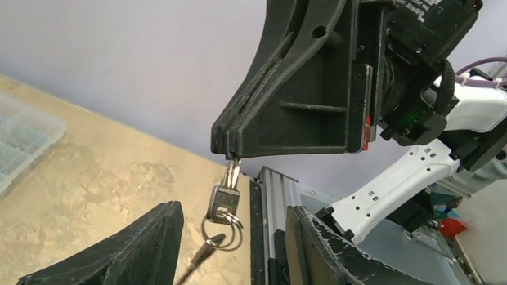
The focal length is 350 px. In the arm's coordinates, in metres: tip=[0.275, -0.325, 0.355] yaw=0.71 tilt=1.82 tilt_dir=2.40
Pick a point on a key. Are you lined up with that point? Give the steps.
Key: pixel (225, 198)
Going straight down, the gripper lands at: (230, 214)
Offset right in the image ~ -0.005 m
Offset up in the image ~ 0.005 m
Image right, in the arm's axes = (cos(yaw), sin(yaw)) = (cos(0.71), sin(0.71)) = (0.758, 0.652)
Image up, in the arm's axes = (-sin(yaw), cos(yaw)) = (-0.652, 0.758)
Move = offset right * image right + offset up * image up = -0.005 * (0.758, 0.652) + 0.005 * (-0.652, 0.758) = (-0.007, 0.001) m
New position = tip + move = (0.275, -0.325) + (-0.007, 0.001) = (0.268, -0.324) m
Distance to move = sqrt((-0.007)**2 + 0.001**2) = 0.007 m
Lined up (within 0.02 m)? 0.007 < 0.02, so yes
